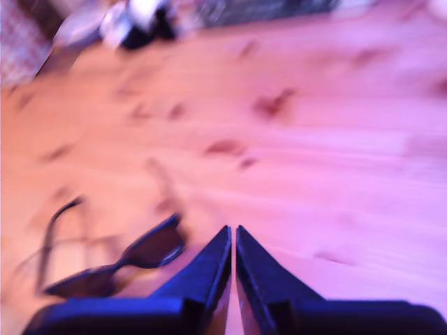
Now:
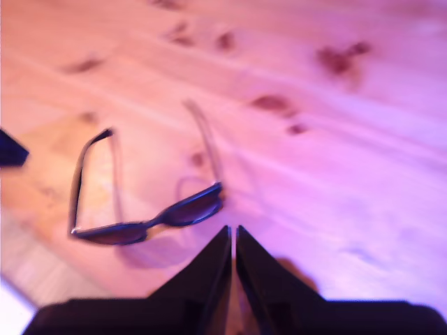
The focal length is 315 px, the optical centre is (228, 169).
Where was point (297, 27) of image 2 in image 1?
[236, 88]
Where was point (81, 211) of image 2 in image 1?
[53, 278]
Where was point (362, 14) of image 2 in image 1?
[285, 69]
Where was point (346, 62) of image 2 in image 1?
[278, 105]
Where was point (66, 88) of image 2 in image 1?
[40, 173]
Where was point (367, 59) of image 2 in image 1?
[294, 99]
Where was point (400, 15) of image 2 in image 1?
[314, 64]
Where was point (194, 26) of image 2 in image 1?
[151, 104]
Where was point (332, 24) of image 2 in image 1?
[263, 81]
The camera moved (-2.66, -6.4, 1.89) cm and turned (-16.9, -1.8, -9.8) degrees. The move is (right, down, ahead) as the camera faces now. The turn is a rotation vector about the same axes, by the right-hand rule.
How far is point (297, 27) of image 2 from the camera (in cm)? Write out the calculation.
Same point in image 1: (236, 88)
Lens distortion: small
Corrected for the turn = (236, 88) rotated by (16.9, 1.8, 9.8) degrees = (272, -18)
Parallax in y = -18 - 27 = -45 px
Pixels from centre = -18 - 169 = -187 px
Depth = (focal length * move down - pixels from centre * move ahead) / parallax = (315 * (-6.4) - (-187) * 1.89) / (-45) = (-2016 - (-353.43)) / (-45) = -1662.57 / (-45) = 36.9 cm
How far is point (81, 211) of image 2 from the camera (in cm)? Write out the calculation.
Same point in image 1: (53, 278)
Lens distortion: small
Corrected for the turn = (53, 278) rotated by (16.9, 1.8, 9.8) degrees = (65, 152)
Parallax in y = 152 - 211 = -59 px
Pixels from centre = 152 - 169 = -17 px
Depth = (focal length * move down - pixels from centre * move ahead) / parallax = (315 * (-6.4) - (-17) * 1.89) / (-59) = (-2016 - (-32.13)) / (-59) = -1983.87 / (-59) = 33.6 cm
